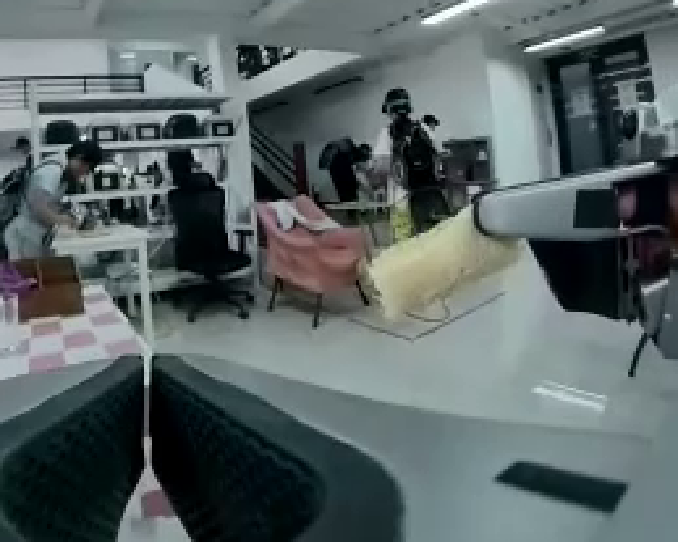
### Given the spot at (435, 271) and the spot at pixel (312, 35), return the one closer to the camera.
the spot at (435, 271)

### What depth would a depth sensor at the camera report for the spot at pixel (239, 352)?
2.53 m

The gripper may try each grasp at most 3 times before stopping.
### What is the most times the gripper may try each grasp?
It may try each grasp at most 3 times.

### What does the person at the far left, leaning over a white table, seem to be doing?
Working with their hands at the table

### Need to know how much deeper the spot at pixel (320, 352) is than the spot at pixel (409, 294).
2.32 m

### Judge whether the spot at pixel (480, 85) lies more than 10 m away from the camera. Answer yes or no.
no

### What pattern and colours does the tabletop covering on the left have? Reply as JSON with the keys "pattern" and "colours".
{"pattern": "checked", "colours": ["pink", "white"]}

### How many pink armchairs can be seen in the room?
There is one pink armchair.

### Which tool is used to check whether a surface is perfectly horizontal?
A spirit level

